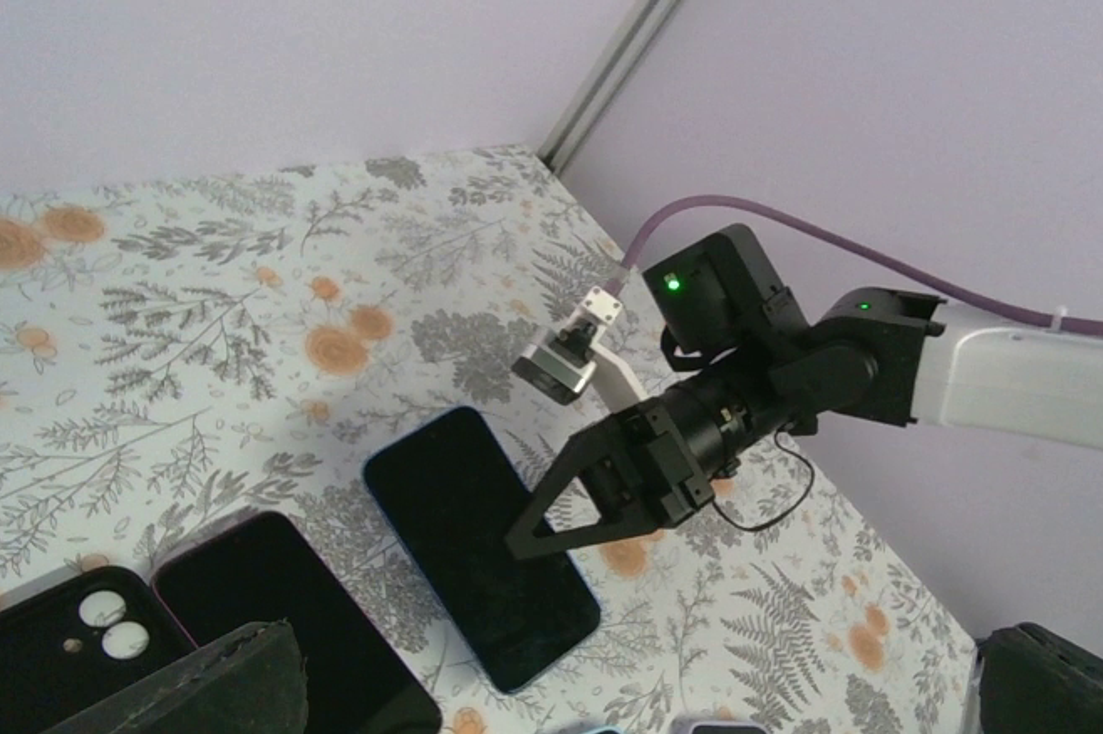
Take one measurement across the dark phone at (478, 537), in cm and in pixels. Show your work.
Real span ~ 14.1 cm
Edges: (412, 433), (555, 660)
Span in pixels = sqrt((555 - 412)**2 + (660 - 433)**2) = 268 px
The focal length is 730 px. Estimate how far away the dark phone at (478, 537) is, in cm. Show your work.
Depth = focal length * real span / span in pixels = 730 * 14.1 / 268 = 38.4 cm
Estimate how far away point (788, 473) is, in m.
0.709
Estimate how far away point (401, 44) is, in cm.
53.4
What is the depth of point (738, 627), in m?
0.545
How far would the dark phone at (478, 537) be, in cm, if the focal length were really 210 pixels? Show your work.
Depth = focal length * real span / span in pixels = 210 * 14.1 / 268 = 11.0 cm
